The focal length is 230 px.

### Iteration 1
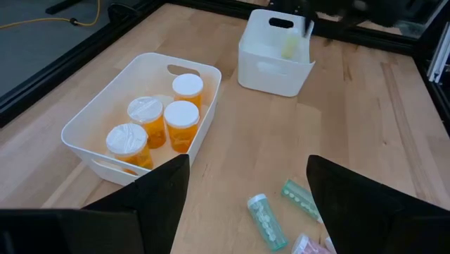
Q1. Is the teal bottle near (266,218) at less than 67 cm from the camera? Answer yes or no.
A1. yes

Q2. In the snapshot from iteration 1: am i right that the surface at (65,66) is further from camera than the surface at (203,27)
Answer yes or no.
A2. no

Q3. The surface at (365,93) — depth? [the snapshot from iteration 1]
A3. 49.0 cm


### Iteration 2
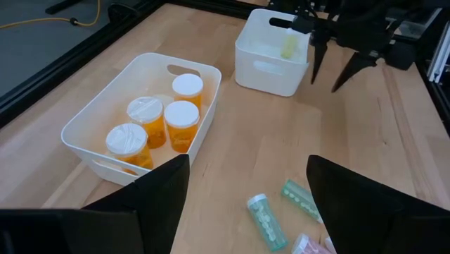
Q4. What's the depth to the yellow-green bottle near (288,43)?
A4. 52.9 cm

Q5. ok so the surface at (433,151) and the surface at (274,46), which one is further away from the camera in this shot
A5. the surface at (274,46)

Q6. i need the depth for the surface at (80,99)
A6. 40.3 cm

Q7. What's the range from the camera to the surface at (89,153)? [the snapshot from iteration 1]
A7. 24.2 cm

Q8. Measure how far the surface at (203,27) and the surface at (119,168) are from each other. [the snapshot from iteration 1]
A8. 47.4 cm

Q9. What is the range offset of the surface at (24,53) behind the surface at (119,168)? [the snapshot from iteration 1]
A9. 158.6 cm

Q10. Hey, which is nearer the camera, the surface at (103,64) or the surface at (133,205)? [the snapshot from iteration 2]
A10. the surface at (133,205)

